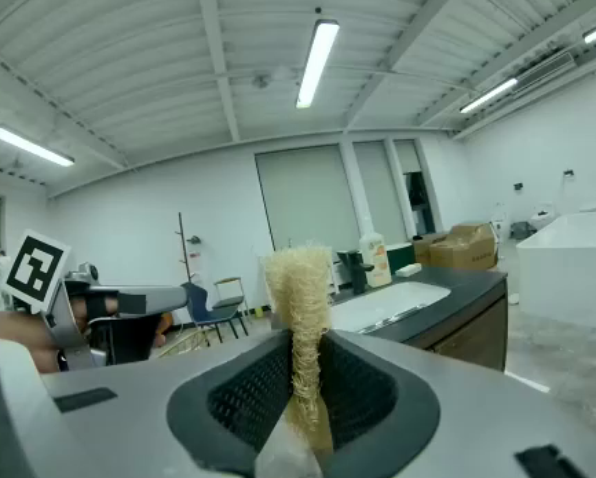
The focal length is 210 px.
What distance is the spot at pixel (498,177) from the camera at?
~3.33 m

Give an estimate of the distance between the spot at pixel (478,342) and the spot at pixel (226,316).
~2.19 m

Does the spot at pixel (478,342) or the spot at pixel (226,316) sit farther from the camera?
the spot at pixel (226,316)

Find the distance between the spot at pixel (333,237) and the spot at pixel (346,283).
~0.85 m

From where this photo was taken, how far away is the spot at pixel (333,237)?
~3.77 m

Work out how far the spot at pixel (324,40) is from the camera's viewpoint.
~1.37 m

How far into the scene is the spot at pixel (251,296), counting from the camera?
~3.35 m

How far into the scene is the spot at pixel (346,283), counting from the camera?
~3.58 m

